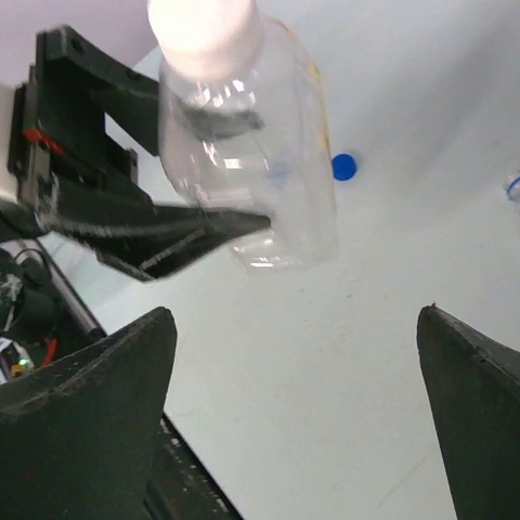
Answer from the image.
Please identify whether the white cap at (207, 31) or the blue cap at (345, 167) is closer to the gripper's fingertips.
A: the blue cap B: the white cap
B

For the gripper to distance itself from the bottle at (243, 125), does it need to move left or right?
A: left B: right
B

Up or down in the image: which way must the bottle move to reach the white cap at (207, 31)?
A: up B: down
A

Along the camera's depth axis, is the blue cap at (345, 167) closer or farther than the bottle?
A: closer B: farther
B

